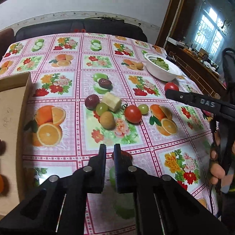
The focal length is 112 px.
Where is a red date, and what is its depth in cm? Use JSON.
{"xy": [105, 83], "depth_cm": 25.2}
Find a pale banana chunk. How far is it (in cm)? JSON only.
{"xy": [112, 101], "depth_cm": 20.4}
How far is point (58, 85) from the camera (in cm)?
24.1
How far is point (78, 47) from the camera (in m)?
0.359
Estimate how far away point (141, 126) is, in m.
0.213
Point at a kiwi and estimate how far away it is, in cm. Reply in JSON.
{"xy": [107, 119], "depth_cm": 18.4}
